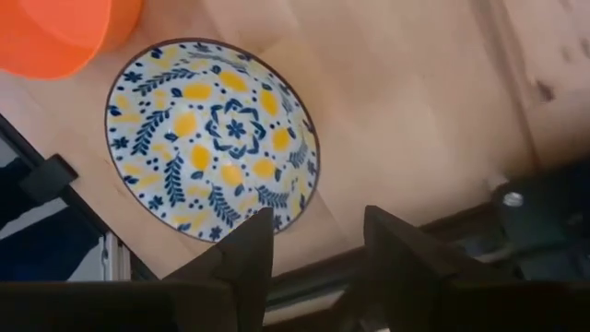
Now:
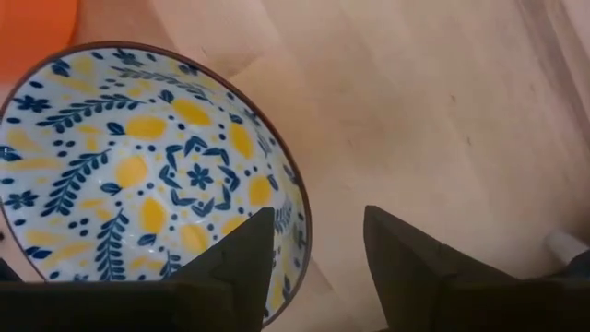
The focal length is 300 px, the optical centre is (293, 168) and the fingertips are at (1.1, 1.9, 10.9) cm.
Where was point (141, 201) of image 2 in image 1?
[192, 147]
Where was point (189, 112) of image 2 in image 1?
[230, 80]
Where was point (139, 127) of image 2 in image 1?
[192, 91]
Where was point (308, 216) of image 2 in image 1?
[318, 154]
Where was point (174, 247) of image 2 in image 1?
[217, 180]
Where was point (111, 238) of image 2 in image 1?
[173, 173]
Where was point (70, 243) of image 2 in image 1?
[148, 175]
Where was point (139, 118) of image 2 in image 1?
[193, 84]
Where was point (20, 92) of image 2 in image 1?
[128, 69]
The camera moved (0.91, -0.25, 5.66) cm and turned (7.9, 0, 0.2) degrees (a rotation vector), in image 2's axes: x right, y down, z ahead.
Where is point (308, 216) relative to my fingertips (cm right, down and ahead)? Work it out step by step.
In image 1: (318, 154)
Lens distortion: small
Without the rotation = (318, 154) rotated by (-7.9, 0, -0.2) degrees = (318, 195)
Parallax in y = 195 − 216 = -21 px
Pixels from centre = 195 − 168 = 27 px
Depth = (focal length × move down − pixels from centre × move ahead) / parallax = (300 × (-0.25) − 27 × 5.66) / (-21) = (-75 − 152.82) / (-21) = -227.82 / (-21) = 10.8 cm
Right of the camera = (x − centre x) × depth / focal length = (308 − 293) × 10.8 / 300 = 0.5 cm
Down from the camera = (y − centre y) × depth / focal length = (216 − 168) × 10.8 / 300 = 1.7 cm
Offset = (right, down, depth) − fingertips = (0.5, 1.7, 10.8) − (1.1, 1.9, 10.9) = (-0.6, -0.2, -0.1) cm
Between the fingers? yes
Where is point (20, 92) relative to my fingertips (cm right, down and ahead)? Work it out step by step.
In image 1: (128, 69)
Lens distortion: small
Without the rotation = (128, 69) rotated by (-7.9, 0, -0.2) degrees = (133, 114)
Parallax in x = 133 − 20 = 113 px
Pixels from centre = 133 − 293 = -160 px
Depth = (focal length × move right − pixels from centre × move ahead) / parallax = (300 × 0.91 − (-160) × 5.66) / 113 = (273 − (-905.6)) / 113 = 1178.6 / 113 = 10.4 cm
Right of the camera ≈ -9.6 cm
Down from the camera ≈ -2.7 cm
Offset = (right, down, depth) − fingertips = (-9.6, -2.7, 10.4) − (1.1, 1.9, 10.9) = (-10.7, -4.6, -0.5) cm
Between the fingers? no
